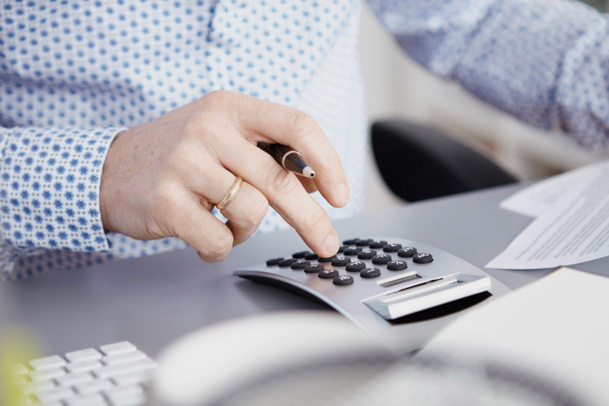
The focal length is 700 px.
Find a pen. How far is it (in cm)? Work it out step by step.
Pixel: (288, 159)
Edges: (259, 141), (314, 176)
Apparent span = √((314 - 259)² + (176 - 141)²) = 65 px
Real span ≈ 4.0 cm
Depth = focal length × real span / apparent span = 700 × 4.0 / 65 = 43.1 cm
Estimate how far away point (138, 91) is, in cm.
59.5
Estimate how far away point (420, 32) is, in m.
0.885
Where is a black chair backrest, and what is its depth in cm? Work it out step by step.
Pixel: (431, 163)
Edges: (373, 146), (516, 181)
Apparent span = √((516 - 373)² + (181 - 146)²) = 147 px
Real span ≈ 16.5 cm
Depth = focal length × real span / apparent span = 700 × 16.5 / 147 = 78.6 cm
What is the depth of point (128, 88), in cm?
59.3
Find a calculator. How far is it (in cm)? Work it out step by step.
Pixel: (384, 285)
Edges: (236, 271), (505, 292)
Apparent span = √((505 - 236)² + (292 - 271)²) = 270 px
Real span ≈ 15.1 cm
Depth = focal length × real span / apparent span = 700 × 15.1 / 270 = 39.1 cm
